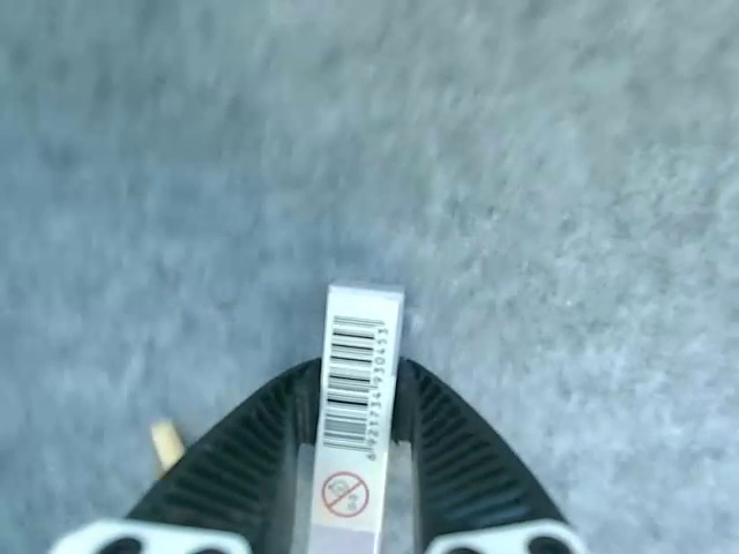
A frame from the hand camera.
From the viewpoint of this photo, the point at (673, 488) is 5 inches away.
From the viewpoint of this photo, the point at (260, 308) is 5 inches away.
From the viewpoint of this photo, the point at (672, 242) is 4 inches away.
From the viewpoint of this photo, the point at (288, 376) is 5 inches away.
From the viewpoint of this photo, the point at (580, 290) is 5 inches away.
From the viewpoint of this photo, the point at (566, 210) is 4 inches away.
